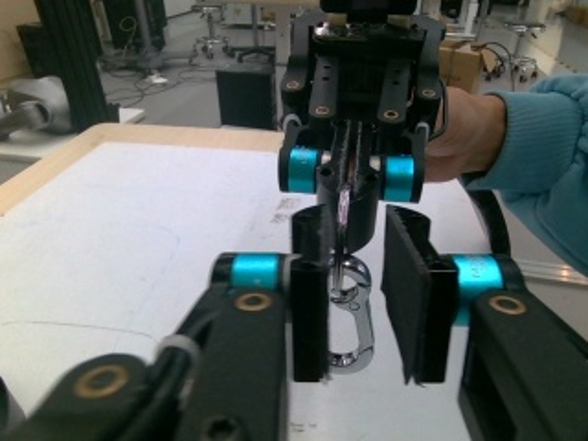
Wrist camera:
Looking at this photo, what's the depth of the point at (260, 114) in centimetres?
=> Roughly 213.8 centimeters
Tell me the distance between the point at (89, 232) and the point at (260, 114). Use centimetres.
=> Roughly 182.2 centimeters
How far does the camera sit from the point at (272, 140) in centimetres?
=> Roughly 62.9 centimeters
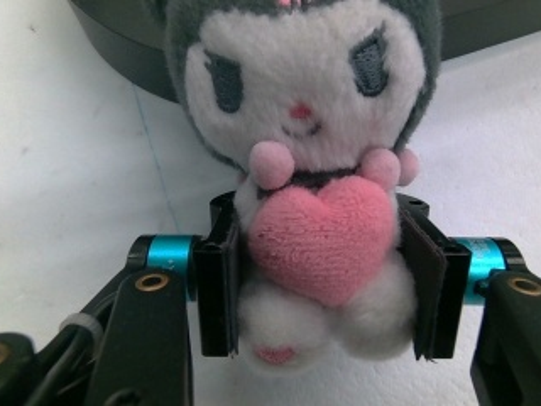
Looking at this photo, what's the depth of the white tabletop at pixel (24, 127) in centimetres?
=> Roughly 14.5 centimeters
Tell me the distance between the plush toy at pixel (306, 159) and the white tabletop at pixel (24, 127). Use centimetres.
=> Roughly 13.1 centimeters
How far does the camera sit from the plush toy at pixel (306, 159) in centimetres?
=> Roughly 6.7 centimeters
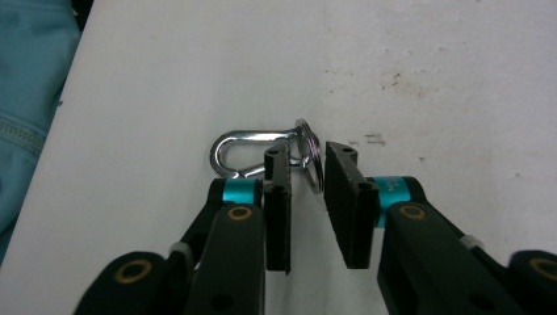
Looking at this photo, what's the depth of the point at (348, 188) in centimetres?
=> Roughly 7.7 centimeters
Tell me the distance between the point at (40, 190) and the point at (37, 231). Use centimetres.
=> Roughly 1.9 centimeters
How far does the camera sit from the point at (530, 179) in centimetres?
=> Roughly 11.7 centimeters
